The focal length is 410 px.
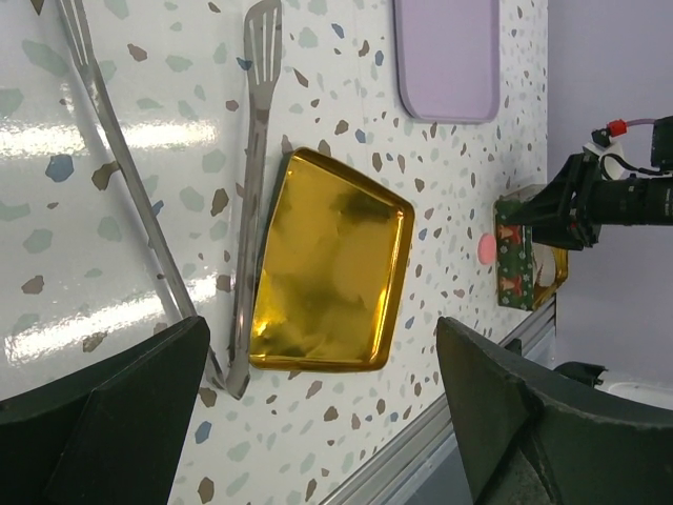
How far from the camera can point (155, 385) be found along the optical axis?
0.339 ft

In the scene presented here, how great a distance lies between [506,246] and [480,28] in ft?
0.986

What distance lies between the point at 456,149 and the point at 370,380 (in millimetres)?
299

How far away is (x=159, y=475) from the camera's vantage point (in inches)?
4.17

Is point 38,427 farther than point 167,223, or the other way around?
point 167,223

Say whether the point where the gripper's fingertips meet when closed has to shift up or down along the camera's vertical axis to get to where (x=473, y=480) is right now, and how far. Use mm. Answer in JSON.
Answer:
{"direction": "down", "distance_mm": 35}

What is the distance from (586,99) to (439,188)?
1.413 ft

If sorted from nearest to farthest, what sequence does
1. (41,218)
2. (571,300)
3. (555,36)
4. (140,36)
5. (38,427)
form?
(38,427) < (41,218) < (140,36) < (555,36) < (571,300)

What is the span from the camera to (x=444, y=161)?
0.494 meters

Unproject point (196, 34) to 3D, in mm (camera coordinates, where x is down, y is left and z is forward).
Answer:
(-144, 96, 264)

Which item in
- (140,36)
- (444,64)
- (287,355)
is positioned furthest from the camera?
(444,64)

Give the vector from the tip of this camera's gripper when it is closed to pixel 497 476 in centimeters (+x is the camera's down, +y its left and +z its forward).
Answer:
(2.6, -4.3, -5.6)

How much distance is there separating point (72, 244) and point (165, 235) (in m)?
0.052

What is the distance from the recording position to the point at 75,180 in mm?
223

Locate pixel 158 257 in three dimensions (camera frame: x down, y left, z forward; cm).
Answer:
(0.1, 11.8, 26.0)

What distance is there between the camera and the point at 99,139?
23.0 centimetres

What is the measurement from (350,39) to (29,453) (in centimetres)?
37.9

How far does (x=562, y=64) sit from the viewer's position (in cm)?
72.3

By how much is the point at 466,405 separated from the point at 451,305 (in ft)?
1.436

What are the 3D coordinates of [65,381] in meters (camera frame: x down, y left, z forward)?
(0.027, 0.059, 0.087)

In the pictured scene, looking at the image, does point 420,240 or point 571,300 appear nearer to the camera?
point 420,240

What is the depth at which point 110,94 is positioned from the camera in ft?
0.761

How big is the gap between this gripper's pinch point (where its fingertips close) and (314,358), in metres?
0.226

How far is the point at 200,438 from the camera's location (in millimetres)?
291

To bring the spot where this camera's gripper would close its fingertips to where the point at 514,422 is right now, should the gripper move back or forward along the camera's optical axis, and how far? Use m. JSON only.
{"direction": "back", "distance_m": 0.065}

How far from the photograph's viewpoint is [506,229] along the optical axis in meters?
0.608
